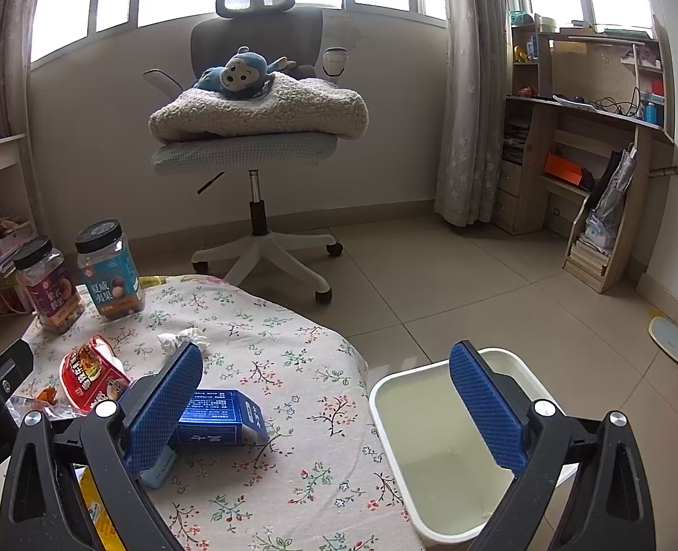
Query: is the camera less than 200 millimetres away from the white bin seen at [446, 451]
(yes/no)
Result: no
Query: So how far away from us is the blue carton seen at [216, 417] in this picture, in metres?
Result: 0.245 metres
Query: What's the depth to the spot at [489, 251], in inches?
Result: 48.8 inches
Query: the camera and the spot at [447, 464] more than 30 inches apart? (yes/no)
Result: no
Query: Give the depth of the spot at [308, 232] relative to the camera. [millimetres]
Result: 1394 millimetres
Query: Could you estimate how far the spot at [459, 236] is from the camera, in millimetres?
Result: 1366 millimetres
